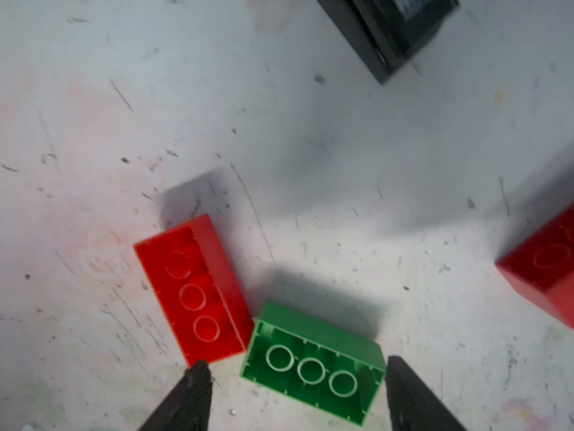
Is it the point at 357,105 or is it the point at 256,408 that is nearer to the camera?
the point at 357,105

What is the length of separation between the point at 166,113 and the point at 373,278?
135 mm

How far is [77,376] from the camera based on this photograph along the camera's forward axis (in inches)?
7.07

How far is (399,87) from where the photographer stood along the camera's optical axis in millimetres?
126

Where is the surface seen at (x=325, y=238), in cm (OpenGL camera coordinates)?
(2.1, -1.1, -14.2)

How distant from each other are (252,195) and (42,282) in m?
0.14

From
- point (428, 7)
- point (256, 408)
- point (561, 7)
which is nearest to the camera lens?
point (428, 7)

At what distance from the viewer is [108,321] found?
170 millimetres

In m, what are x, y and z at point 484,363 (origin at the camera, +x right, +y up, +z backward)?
(0.104, -0.072, -0.141)

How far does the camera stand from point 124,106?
0.482 ft

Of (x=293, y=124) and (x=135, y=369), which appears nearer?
(x=293, y=124)

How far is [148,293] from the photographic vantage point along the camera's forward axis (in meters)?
0.16

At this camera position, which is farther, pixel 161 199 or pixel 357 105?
pixel 161 199

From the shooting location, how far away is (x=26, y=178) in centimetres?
16.2

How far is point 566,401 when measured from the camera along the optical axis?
5.47 inches

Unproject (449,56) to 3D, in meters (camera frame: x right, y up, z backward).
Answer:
(0.073, 0.066, -0.120)

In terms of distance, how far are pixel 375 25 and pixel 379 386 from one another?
0.14 m

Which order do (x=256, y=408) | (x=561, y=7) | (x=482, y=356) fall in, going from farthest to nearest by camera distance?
1. (x=256, y=408)
2. (x=482, y=356)
3. (x=561, y=7)

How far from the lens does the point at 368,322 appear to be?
0.477 feet

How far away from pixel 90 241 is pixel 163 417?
12.9 cm

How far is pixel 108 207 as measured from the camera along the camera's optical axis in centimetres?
15.7

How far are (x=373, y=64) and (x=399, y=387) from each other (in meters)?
0.12

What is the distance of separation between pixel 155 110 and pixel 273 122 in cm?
6.4
